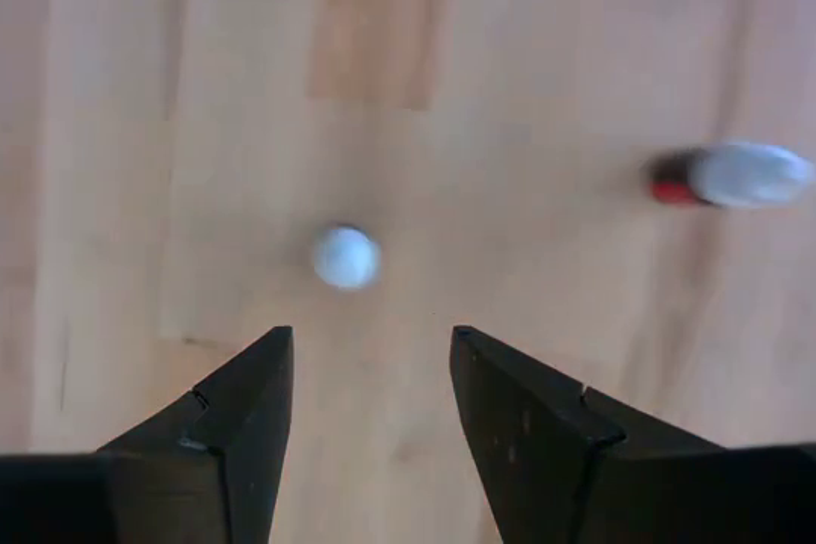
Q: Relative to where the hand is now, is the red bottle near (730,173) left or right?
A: right
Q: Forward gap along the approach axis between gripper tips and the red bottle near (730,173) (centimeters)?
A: ~4.3 centimeters
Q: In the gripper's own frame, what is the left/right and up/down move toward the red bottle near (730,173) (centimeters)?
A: right by 10.1 centimeters / up by 3.3 centimeters
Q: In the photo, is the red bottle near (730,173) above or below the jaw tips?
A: above
